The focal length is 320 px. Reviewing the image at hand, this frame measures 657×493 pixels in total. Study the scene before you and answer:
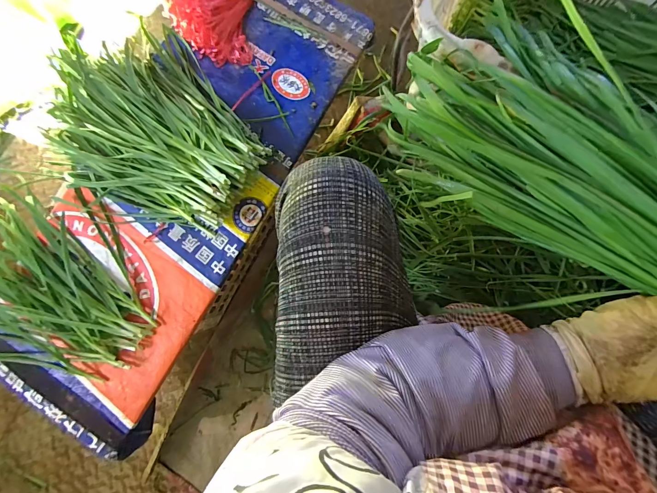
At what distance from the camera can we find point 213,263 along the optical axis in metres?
0.493

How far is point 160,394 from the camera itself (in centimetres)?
70.5

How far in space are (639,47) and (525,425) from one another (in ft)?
2.471

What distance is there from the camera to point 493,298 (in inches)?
20.27

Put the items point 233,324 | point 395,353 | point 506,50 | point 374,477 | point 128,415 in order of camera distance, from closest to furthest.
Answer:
point 374,477 < point 395,353 < point 506,50 < point 128,415 < point 233,324

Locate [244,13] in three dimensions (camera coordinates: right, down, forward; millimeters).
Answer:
(-137, -383, 523)

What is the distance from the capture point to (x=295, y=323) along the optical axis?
280 millimetres

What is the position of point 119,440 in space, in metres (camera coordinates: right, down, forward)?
(-0.306, 0.285, 0.467)

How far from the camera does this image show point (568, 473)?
21.9cm

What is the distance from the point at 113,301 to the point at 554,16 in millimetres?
941

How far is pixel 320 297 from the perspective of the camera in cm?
26.7

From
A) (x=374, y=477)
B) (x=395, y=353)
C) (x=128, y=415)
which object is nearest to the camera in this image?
(x=374, y=477)

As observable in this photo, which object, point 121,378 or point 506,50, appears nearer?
point 506,50

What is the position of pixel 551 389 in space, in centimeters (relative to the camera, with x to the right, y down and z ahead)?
(17.9, 11.5, 25.5)

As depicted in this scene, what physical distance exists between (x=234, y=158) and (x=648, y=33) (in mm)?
800

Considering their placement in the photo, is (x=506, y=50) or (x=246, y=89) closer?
(x=506, y=50)

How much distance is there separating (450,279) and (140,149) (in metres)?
0.531

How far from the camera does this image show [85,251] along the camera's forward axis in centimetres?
50.9

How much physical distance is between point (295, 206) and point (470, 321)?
30.8 centimetres

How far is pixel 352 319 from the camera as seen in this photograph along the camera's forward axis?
0.270 metres

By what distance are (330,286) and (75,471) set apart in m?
0.870

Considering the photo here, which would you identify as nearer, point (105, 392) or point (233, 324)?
point (105, 392)

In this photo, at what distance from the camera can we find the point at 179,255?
19.81 inches
